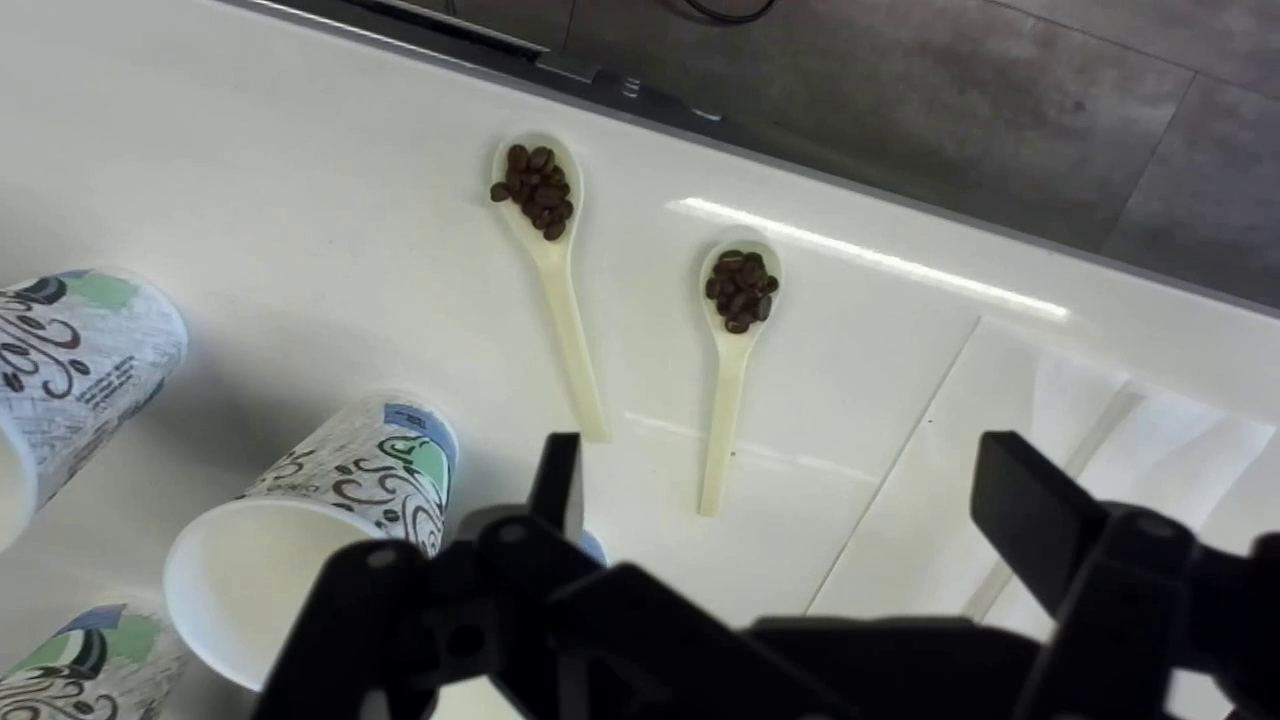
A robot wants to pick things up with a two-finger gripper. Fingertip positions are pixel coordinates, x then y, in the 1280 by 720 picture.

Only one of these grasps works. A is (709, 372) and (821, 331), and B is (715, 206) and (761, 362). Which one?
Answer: B

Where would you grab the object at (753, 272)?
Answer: [[683, 314], [798, 268]]

